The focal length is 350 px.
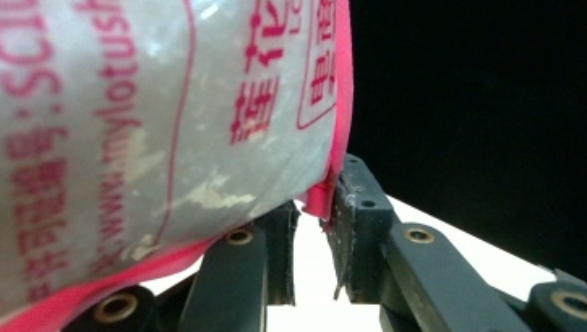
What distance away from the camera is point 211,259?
0.217 ft

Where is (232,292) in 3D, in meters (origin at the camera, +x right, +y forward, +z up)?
(-0.010, 0.059, -0.021)

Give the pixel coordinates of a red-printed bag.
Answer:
(132, 99)

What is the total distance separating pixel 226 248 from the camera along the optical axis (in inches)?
2.72

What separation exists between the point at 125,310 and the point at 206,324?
0.015 metres

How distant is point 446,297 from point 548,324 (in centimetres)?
1.6

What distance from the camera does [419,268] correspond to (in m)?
0.068

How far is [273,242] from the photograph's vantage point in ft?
0.269

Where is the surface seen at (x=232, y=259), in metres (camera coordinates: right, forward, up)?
(-0.012, 0.066, -0.018)

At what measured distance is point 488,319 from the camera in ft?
0.188

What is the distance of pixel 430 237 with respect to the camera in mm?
76

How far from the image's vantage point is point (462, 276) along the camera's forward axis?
66 millimetres

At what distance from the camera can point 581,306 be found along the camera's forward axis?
0.061m
